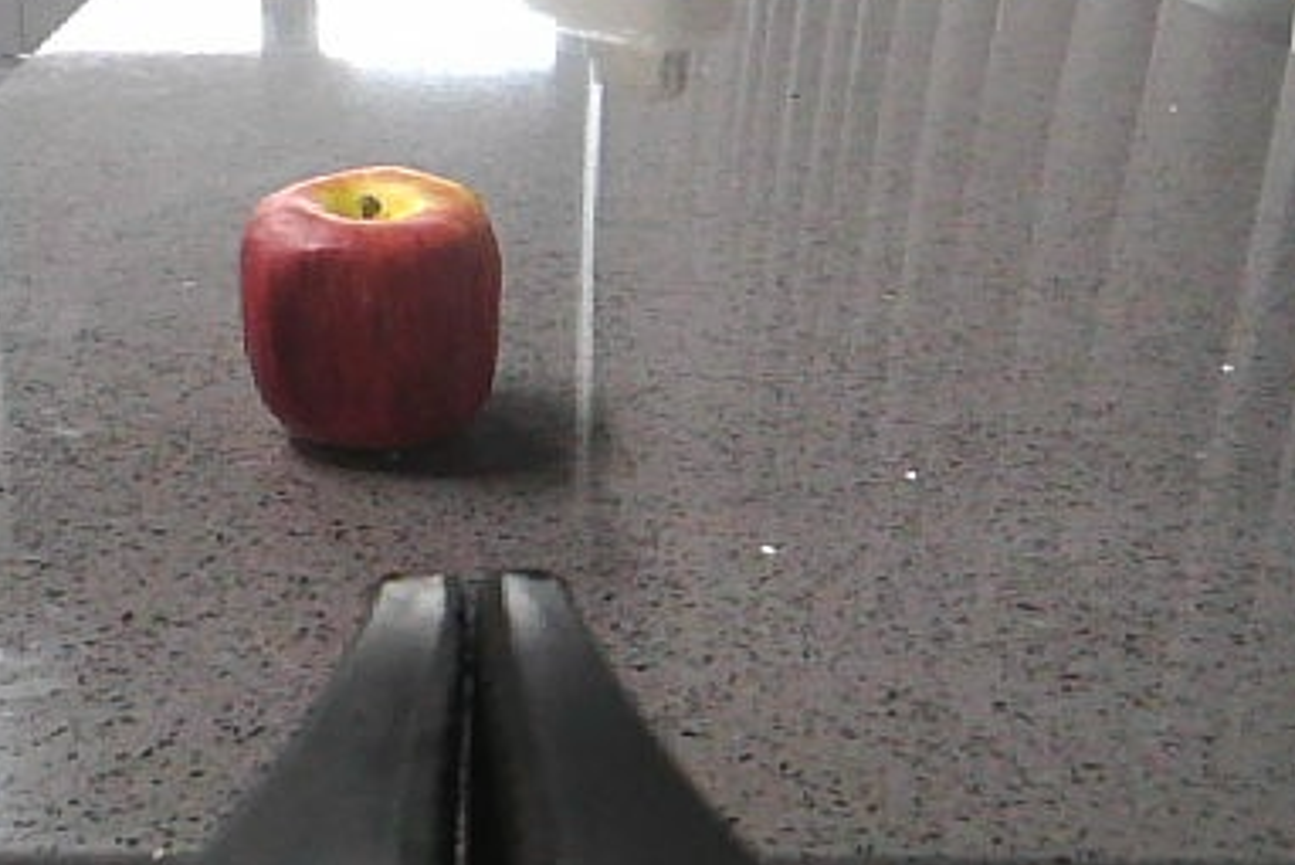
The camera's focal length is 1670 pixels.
Measuring x from the photo's centre, increasing to the left, is the red apple's horizontal error negative or positive?
(A) negative (B) positive
(B) positive

With columns numbered from the right edge, is the column shift that would bring the red apple to the centre positive or negative?
(A) negative (B) positive
(A) negative

